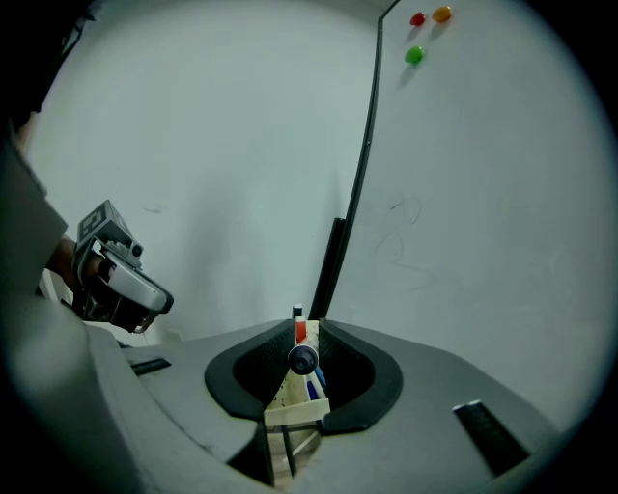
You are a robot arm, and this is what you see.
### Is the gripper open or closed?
Mostly closed, holding something

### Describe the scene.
A grey gripper with black-lined jaws holds a small pale container with pens or markers in it. Behind it are a pale wall and a whiteboard with a dark frame, faint marks and red, orange and green magnets near the top. On the left, a hand seems to be holding another grey and black device.

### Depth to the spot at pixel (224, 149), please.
44.0 cm

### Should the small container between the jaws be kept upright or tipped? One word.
Upright

